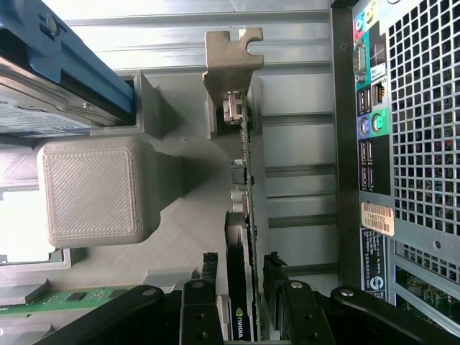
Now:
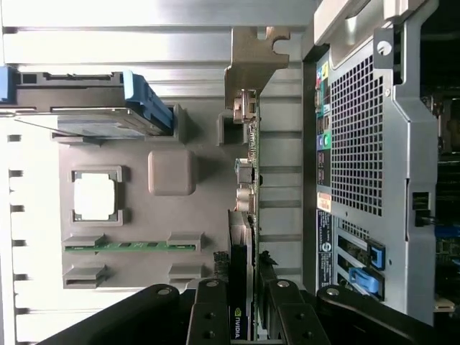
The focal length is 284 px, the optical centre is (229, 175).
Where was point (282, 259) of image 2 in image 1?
hidden
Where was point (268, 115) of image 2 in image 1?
[281, 91]
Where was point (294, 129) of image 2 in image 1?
[320, 111]
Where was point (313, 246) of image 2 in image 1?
[357, 282]
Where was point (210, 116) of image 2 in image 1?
[196, 95]
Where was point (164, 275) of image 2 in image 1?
hidden
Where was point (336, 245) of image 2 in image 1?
[393, 280]
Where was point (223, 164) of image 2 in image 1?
[219, 166]
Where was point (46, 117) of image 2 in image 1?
out of view
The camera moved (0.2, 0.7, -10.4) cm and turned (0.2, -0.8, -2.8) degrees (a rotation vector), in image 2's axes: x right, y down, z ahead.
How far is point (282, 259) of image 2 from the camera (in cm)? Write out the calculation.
Match in image 1: hidden, so can't triangulate
Estimated depth ≈ 32.7 cm
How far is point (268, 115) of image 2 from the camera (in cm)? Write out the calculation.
Match in image 1: (281, 91)
Lens distortion: small
Without the rotation = (281, 91) rotated by (-0.2, 0.8, 2.8) degrees = (289, 95)
Shift in x = 289 - 268 = 21 px
Pixels from centre = 289 - 229 = 60 px
Depth = (focal length * move right - pixels from centre * move ahead) / shift = (284 * 0.2 - 60 * (-10.4)) / 21 = (56.8 - (-624)) / 21 = 680.8 / 21 = 32.4 cm
